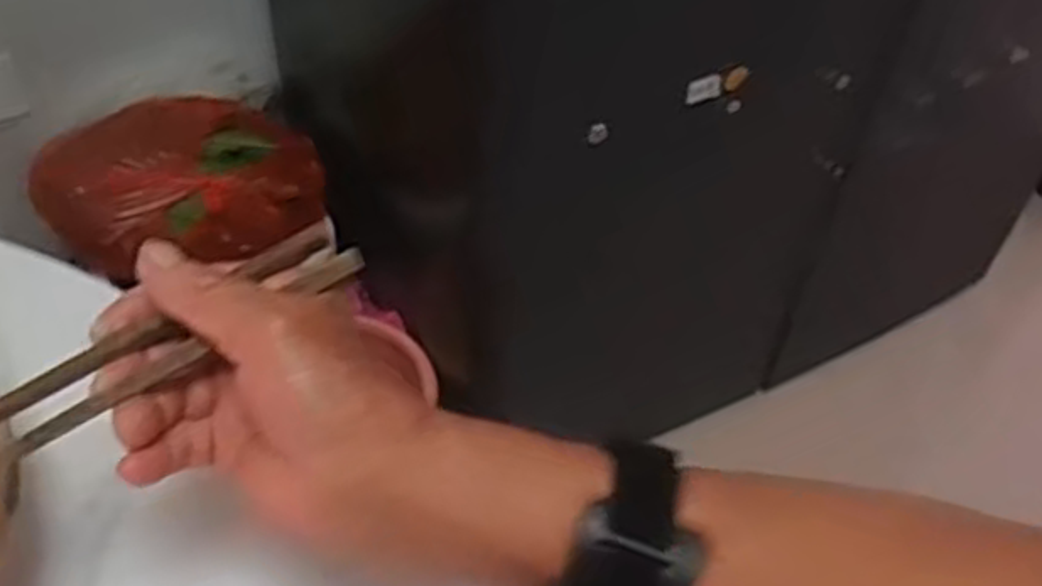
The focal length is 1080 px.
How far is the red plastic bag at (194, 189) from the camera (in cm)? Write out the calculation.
Edge pixels: (34, 211), (315, 151)
Real size ≈ 34.8 cm
Size in pixels = √((315 − 34)² + (211 − 151)²) = 287 px
Distance = focal length × real size / size in pixels = 1080 × 34.8 / 287 = 131.0 cm
